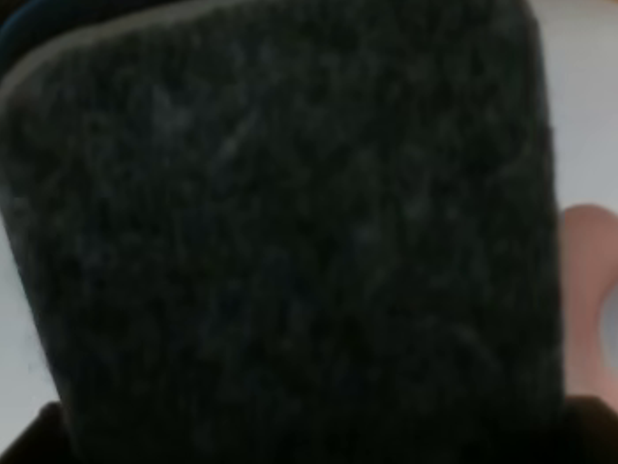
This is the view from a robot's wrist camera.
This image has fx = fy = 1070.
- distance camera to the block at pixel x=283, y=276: 0.09 meters
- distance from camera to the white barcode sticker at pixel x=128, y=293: no white barcode sticker in view
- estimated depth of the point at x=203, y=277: 0.09 meters
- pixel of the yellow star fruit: can't see any yellow star fruit
